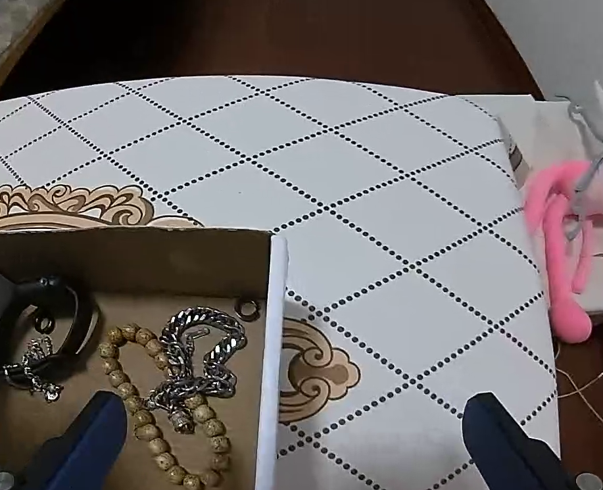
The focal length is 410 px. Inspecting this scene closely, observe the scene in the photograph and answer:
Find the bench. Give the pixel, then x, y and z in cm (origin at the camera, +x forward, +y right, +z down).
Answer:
(363, 202), at (25.3, 3.9, -2.7)

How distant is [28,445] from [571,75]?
3.615 feet

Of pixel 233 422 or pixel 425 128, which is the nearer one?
pixel 233 422

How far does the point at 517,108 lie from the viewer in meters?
0.63

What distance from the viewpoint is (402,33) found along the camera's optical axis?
3.600ft

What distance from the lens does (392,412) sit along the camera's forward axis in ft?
0.64

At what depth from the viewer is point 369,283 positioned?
228mm

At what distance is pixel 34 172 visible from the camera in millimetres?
258

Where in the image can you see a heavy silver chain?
(200,360)

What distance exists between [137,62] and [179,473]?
3.618 feet

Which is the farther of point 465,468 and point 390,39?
point 390,39

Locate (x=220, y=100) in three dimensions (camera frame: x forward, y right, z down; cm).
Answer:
(29.1, -6.1, -11.0)

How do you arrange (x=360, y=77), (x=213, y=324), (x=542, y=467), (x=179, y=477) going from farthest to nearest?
(x=360, y=77) > (x=213, y=324) > (x=179, y=477) > (x=542, y=467)

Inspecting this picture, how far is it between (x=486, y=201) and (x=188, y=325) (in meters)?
0.21

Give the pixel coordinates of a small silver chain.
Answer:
(32, 354)

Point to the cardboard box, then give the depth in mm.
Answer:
(98, 254), 176 mm

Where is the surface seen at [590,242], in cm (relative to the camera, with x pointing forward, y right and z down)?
(54.6, 47.7, -1.5)

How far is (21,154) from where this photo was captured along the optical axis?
0.27 meters

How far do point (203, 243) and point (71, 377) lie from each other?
0.382 feet

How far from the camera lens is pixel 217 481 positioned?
6.74 inches

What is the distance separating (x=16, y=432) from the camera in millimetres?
173
